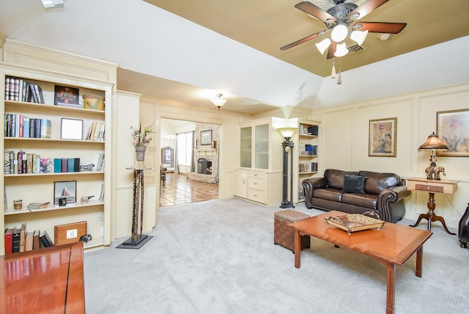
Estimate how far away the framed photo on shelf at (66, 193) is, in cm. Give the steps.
Edge pixels: (67, 180), (67, 203)
Physical size ≈ 28.7 cm
Size in the image = 203 − 180 = 23 px
Focal length ≈ 210 px
Depth = focal length × physical size / size in the image = 210 × 28.7 / 23 = 262.0 cm
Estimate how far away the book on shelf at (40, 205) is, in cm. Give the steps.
Edge pixels: (27, 206), (48, 204)
Physical size ≈ 25.2 cm
Size in the image = √((48 − 27)² + (206 − 204)²) = 21 px
Depth = focal length × physical size / size in the image = 210 × 25.2 / 21 = 252.0 cm
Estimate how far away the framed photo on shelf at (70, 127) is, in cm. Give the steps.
Edge pixels: (60, 128), (83, 128)
Physical size ≈ 28.9 cm
Size in the image = 83 − 60 = 23 px
Depth = focal length × physical size / size in the image = 210 × 28.9 / 23 = 263.9 cm
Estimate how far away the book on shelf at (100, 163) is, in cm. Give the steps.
Edge pixels: (103, 153), (98, 171)
Physical size ≈ 24.7 cm
Size in the image = √((103 − 98)² + (171 − 153)²) = 19 px
Depth = focal length × physical size / size in the image = 210 × 24.7 / 19 = 273.0 cm
